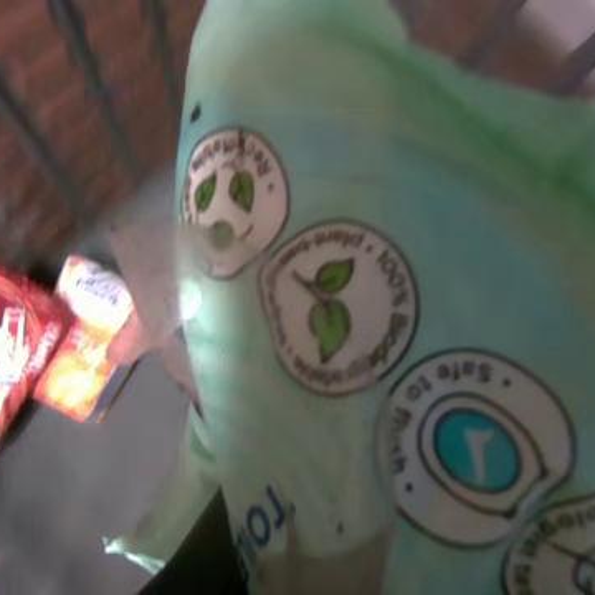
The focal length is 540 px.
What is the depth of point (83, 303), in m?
0.291
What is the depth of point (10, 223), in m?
0.253
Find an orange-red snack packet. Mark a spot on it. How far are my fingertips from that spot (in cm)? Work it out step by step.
Where the fingertips would meet: pixel (295, 488), depth ≈ 9.5 cm
Orange-red snack packet: pixel (91, 290), depth ≈ 29.3 cm
Ahead = object depth − fingertip depth = 29.3 − 9.5 = 19.8 cm
Right of the fingertips ≈ -11.3 cm
Down from the fingertips ≈ -3.8 cm
Distance = √(ahead² + right² + down²) = √(19.8² + (-11.3)² + (-3.8)²) = 23.1 cm
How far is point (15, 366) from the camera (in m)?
0.271
